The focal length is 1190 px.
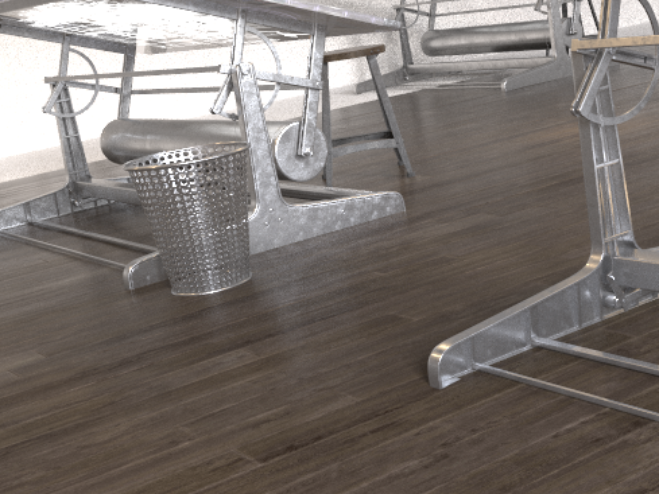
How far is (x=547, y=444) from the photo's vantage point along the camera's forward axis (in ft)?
6.15

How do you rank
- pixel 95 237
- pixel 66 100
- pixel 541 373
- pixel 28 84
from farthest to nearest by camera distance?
pixel 28 84 → pixel 66 100 → pixel 95 237 → pixel 541 373

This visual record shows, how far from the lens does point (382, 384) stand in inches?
90.7

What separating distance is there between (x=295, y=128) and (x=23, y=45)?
5.03m

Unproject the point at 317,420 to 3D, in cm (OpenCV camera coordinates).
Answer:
(-2, 31, 218)

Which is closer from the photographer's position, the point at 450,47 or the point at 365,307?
the point at 365,307

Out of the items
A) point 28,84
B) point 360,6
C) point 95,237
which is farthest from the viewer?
point 360,6

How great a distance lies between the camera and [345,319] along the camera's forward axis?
110 inches

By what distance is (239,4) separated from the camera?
362 centimetres

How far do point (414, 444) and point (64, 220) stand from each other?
336 centimetres

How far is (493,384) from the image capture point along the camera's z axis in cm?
219

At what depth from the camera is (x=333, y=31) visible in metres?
3.97

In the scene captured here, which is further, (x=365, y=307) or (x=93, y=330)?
(x=93, y=330)

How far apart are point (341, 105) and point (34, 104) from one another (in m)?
2.14

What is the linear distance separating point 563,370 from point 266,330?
0.87 metres

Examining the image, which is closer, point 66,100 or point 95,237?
point 95,237

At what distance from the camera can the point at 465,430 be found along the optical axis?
6.56 ft

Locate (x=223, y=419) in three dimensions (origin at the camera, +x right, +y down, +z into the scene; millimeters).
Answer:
(-197, 322, 2281)

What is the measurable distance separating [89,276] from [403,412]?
1.91 m

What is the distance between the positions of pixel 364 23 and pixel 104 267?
114cm

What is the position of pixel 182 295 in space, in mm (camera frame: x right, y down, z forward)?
(-398, 131, 3329)

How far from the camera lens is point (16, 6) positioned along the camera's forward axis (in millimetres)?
4097

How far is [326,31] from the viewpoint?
399cm
